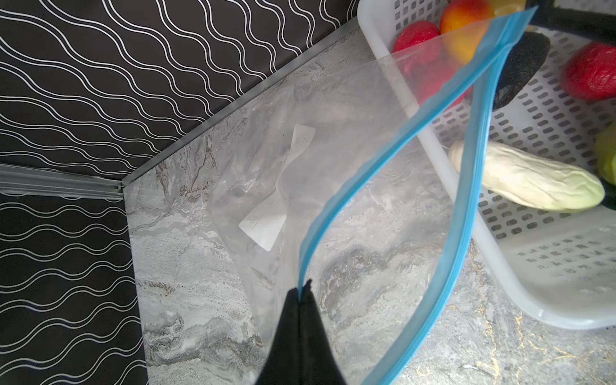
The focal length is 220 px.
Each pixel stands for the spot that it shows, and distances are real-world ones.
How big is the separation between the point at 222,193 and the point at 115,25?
0.870 feet

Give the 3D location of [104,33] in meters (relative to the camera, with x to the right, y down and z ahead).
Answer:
(-0.265, -0.182, 0.286)

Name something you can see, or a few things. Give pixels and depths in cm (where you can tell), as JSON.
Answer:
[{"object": "white basket", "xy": [500, 266], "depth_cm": 17.2}, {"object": "clear zip-top bag", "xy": [277, 206]}]

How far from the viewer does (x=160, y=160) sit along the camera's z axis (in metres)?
0.505

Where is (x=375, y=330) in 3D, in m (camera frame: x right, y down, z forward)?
(0.097, 0.189, 0.288)

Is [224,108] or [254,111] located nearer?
[254,111]

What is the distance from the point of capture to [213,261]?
391 millimetres

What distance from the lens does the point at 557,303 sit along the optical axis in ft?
0.528

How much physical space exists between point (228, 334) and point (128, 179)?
0.431 m

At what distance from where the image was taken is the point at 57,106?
1.121ft

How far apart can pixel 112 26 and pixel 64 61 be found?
8.7cm

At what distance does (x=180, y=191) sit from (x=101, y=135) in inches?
6.86

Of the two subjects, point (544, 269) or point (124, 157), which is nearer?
point (544, 269)

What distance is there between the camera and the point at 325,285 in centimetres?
31.9

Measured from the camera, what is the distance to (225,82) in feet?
1.365

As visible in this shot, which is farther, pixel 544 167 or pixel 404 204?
pixel 404 204

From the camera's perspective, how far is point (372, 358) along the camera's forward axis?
11.19 inches

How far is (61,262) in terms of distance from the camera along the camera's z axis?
41.7 cm
